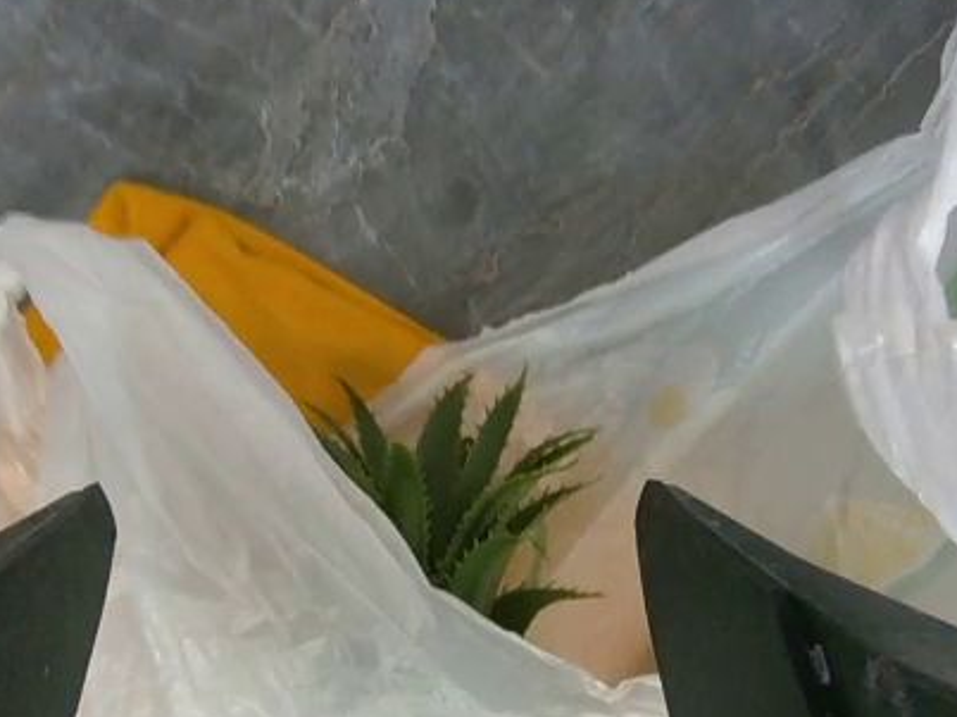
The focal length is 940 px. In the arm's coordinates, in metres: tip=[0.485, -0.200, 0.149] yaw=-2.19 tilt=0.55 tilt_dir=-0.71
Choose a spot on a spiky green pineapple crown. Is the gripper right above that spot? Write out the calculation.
Spiky green pineapple crown: pixel (467, 515)
Spot straight below the gripper: (354, 320)
Gap right in the picture: about 0.027 m
Gap up in the picture: about -0.042 m
Picture right, in the arm's axes = (cos(yaw), sin(yaw)) = (cos(-2.19), sin(-2.19)) = (-0.580, -0.814)
Picture up, in the arm's axes = (-sin(yaw), cos(yaw)) = (0.814, -0.580)
Move = gap right * picture right + gap up * picture up = 0.027 * (-0.580, -0.814) + (-0.042) * (0.814, -0.580) = (-0.050, 0.002) m
Target = tip + move = (0.485, -0.200) + (-0.050, 0.002) = (0.435, -0.198) m
Distance to move = sqrt((-0.050)^2 + 0.002^2) = 0.050 m
Lined up (within 0.02 m)? 0.050 >= 0.02, so no
